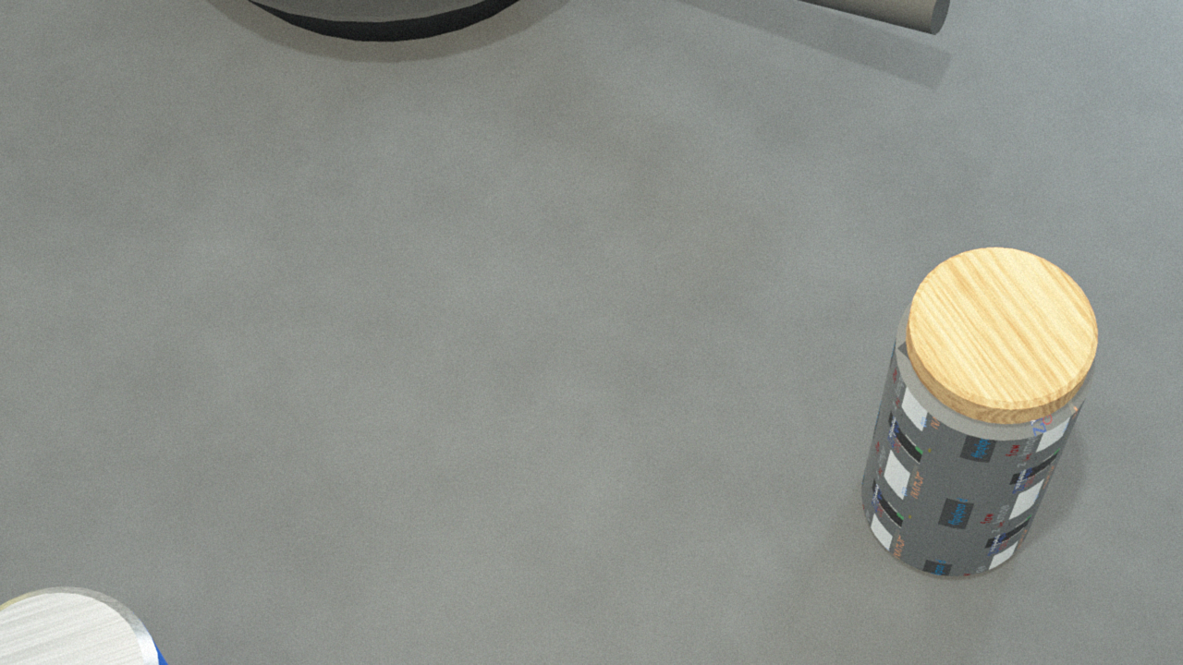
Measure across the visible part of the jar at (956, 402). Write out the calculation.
Physical size ~ 6.8 cm
Edges: (887, 373), (1063, 449)
Size in the image = sqrt((1063 - 887)**2 + (449 - 373)**2) = 192 px
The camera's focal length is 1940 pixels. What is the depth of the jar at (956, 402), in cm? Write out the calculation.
Distance from the camera = focal length * physical size / size in the image = 1940 * 6.8 / 192 = 68.7 cm
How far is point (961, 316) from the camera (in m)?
0.673
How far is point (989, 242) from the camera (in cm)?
86.2
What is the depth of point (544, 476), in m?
0.810
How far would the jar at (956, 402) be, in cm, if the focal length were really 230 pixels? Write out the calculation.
Distance from the camera = focal length * physical size / size in the image = 230 * 6.8 / 192 = 8.1 cm
